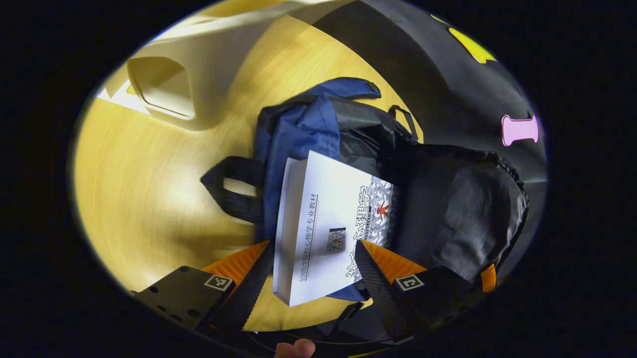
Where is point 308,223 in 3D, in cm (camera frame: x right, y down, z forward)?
(-0.7, 3.8, 12.3)

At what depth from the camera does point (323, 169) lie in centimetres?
13.4

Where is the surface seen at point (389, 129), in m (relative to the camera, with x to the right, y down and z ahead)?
(0.103, -0.085, 0.198)

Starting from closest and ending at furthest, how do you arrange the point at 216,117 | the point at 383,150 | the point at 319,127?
1. the point at 216,117
2. the point at 319,127
3. the point at 383,150

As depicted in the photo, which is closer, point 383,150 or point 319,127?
point 319,127

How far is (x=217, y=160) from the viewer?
0.13 metres

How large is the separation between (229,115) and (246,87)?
4.9 cm

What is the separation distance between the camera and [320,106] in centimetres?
15.9

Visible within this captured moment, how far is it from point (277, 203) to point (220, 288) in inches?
3.91

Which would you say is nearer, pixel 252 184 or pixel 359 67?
pixel 252 184

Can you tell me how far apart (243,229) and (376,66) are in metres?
0.52

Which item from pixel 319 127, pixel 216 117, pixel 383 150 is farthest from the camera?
pixel 383 150

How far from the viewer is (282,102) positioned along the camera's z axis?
17.2 centimetres

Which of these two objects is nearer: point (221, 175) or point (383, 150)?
point (221, 175)

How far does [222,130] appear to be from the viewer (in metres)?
0.13

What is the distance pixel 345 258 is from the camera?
15.4 centimetres

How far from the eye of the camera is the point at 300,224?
0.390ft

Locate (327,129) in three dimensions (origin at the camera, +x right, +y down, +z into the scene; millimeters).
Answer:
(11, -65, 166)

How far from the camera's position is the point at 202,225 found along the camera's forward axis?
120 mm

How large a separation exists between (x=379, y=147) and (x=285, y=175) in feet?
0.57

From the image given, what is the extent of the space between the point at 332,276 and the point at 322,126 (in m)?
0.18

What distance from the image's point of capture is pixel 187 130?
0.345 ft

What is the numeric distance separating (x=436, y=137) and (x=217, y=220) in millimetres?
660
